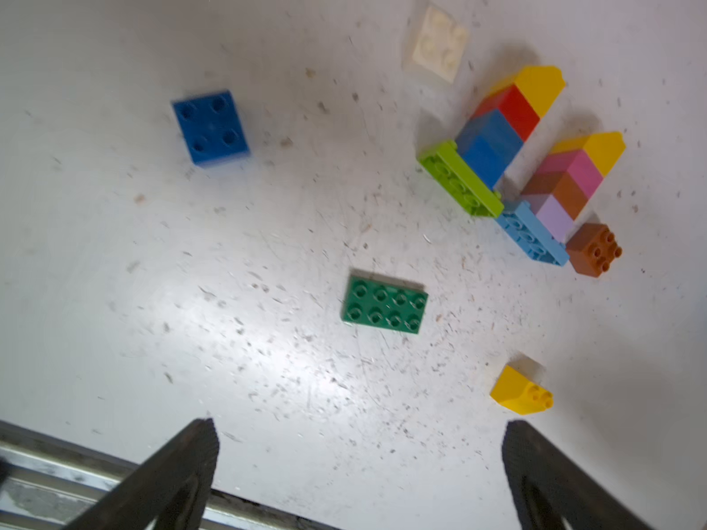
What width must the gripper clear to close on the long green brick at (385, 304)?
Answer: About 0.033 meters
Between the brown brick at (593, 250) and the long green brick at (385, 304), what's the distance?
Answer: About 0.179 meters
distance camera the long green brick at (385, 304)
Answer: About 0.222 meters
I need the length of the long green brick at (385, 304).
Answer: About 0.063 meters
